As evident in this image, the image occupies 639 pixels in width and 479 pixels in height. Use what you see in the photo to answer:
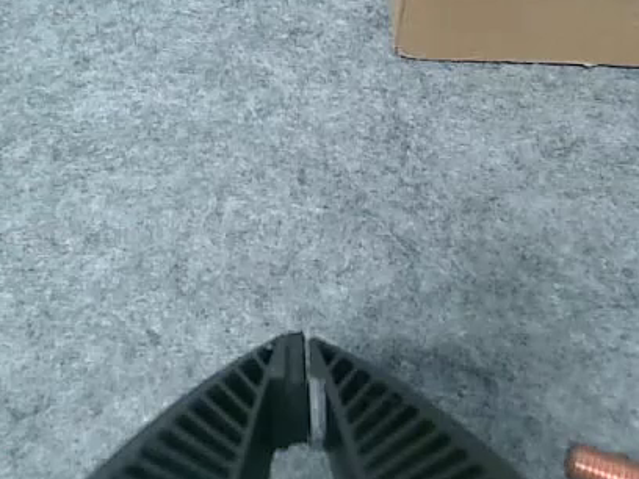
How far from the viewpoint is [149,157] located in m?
0.218

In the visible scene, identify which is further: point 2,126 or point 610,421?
point 2,126

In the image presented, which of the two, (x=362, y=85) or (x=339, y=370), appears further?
(x=362, y=85)

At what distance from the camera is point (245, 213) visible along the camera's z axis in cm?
20.9

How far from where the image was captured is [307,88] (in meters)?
0.234

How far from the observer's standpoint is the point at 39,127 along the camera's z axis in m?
0.222

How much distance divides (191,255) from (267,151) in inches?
1.66

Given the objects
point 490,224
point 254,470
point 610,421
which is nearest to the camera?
point 254,470

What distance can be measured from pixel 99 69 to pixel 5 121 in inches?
1.32

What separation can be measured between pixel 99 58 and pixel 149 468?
6.97 inches

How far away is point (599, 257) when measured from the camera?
8.06 inches

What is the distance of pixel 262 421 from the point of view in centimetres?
11.0

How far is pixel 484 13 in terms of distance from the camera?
224mm

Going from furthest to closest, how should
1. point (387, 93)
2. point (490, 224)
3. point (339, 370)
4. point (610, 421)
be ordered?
point (387, 93)
point (490, 224)
point (610, 421)
point (339, 370)

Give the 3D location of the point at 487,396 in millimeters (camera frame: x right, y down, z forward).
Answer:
(44, 41, 184)

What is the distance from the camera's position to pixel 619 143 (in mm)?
225

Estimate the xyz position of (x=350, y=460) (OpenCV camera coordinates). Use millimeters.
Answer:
(4, 30, 96)

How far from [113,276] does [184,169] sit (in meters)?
0.039

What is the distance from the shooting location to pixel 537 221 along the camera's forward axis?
0.689 ft

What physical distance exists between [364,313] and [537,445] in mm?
56

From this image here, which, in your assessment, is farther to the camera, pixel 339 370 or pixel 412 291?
pixel 412 291

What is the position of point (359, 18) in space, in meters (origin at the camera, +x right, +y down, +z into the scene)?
(0.014, -0.079, 0.251)

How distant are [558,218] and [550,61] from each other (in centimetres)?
6.3
